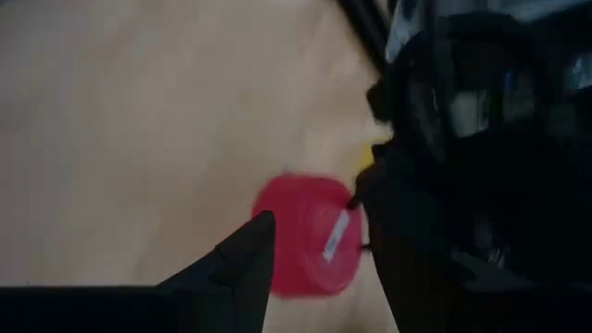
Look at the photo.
Question: Along the viewing direction, how far away is point (41, 265)?
Options: 31 cm | 7 cm | 67 cm | 14 cm
Answer: 14 cm

Question: the red bowl near (305, 235) further than 50 cm from cam
Options: No | Yes
Answer: No

Question: how far away is point (367, 133) from the camera in this shot
Options: 28 cm | 42 cm
Answer: 42 cm

Question: Range to point (46, 239)?
Options: 15 cm | 25 cm | 8 cm
Answer: 15 cm

Question: In terms of depth, which comes first from the camera: point (256, 33) or point (206, 34)?
Options: point (256, 33) | point (206, 34)
Answer: point (206, 34)

Question: Distance of point (92, 141) from the lens?
Options: 9 cm | 17 cm
Answer: 17 cm

